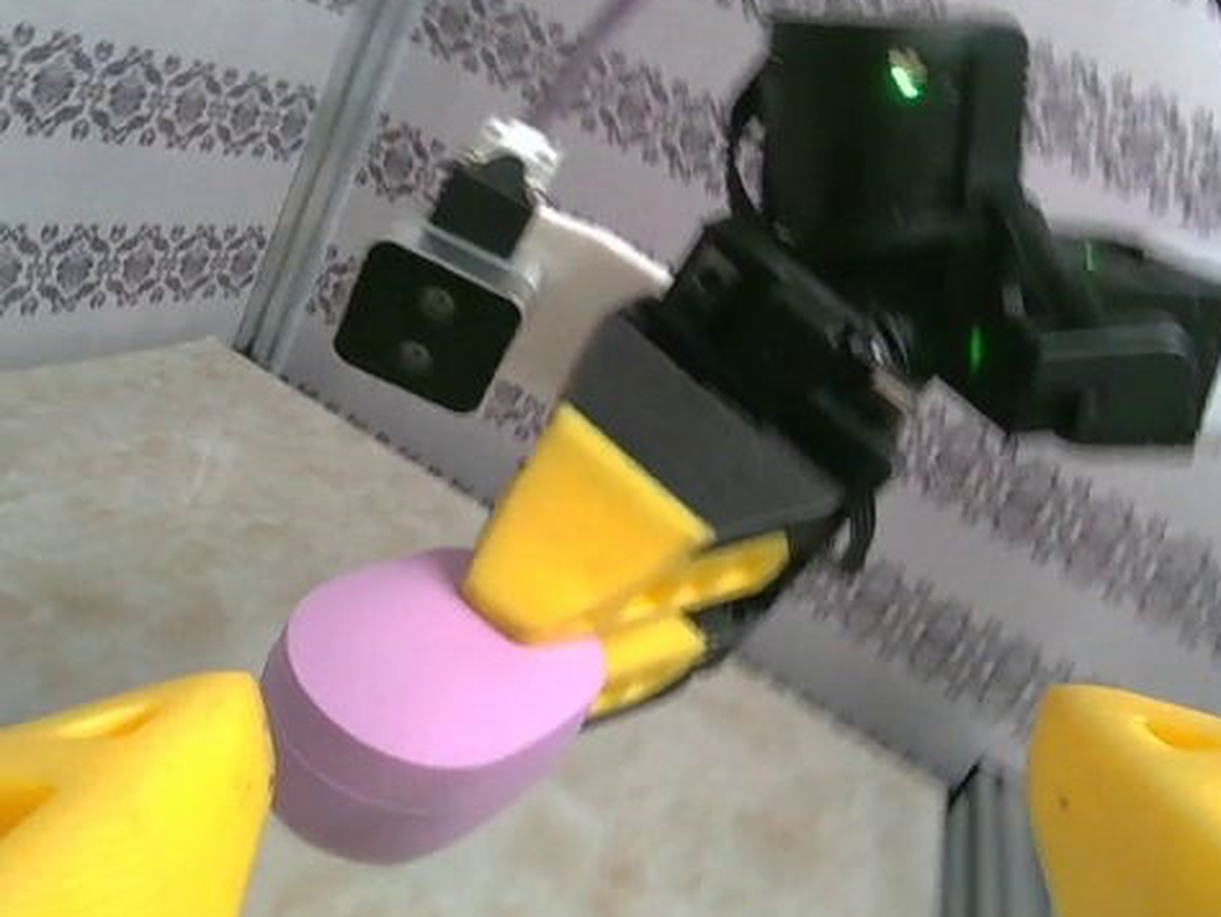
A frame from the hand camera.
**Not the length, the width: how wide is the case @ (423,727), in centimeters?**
4.1 cm

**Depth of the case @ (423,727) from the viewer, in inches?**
5.3 in

